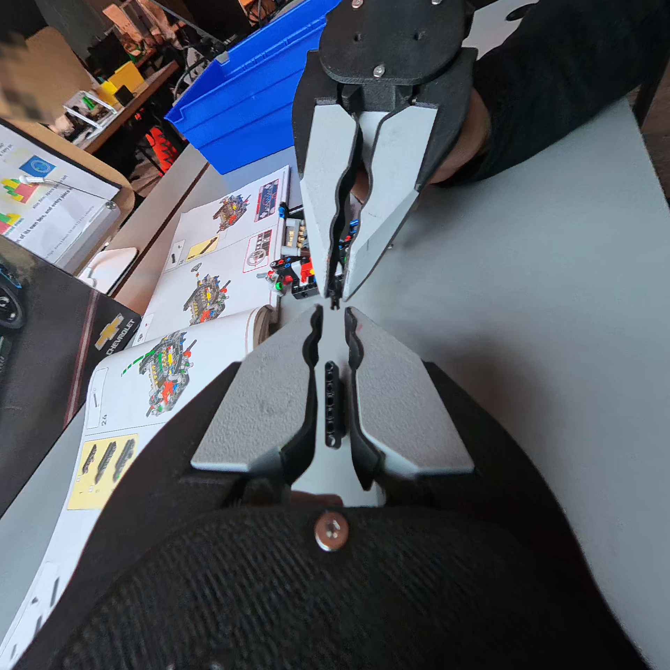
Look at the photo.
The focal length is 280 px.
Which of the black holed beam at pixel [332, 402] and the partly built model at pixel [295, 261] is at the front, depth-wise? The black holed beam is closer to the camera.
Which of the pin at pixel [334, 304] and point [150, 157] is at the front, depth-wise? The pin at pixel [334, 304] is closer to the camera.
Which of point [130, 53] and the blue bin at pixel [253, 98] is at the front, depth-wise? The blue bin at pixel [253, 98] is closer to the camera.
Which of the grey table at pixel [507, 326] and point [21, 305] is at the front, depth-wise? The grey table at pixel [507, 326] is closer to the camera.
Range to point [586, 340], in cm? Estimated at 15.1 cm.
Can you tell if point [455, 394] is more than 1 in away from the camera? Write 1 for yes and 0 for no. 1
